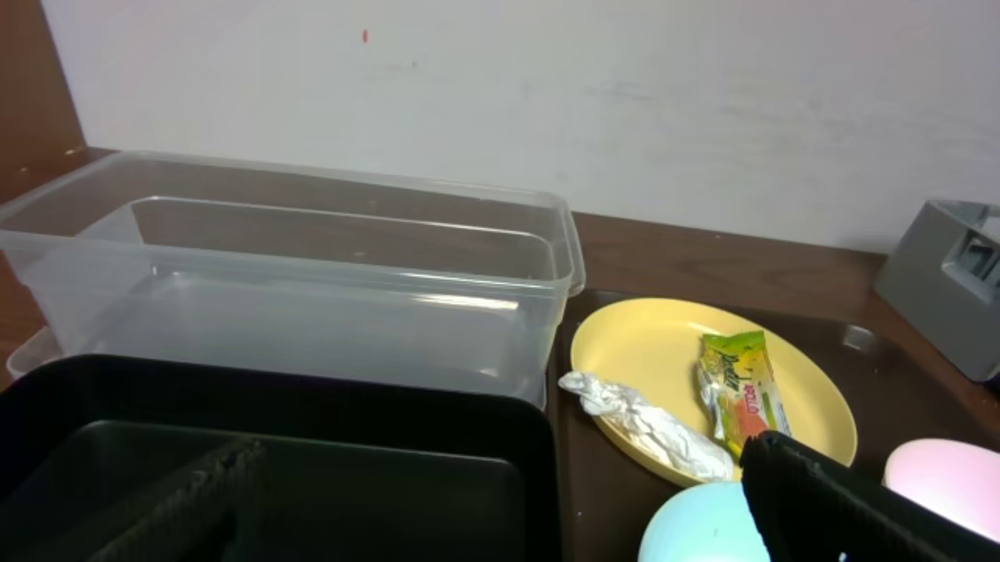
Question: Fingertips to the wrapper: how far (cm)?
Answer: 30.8cm

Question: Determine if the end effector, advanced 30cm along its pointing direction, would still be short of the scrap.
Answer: no

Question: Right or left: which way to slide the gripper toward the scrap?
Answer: right

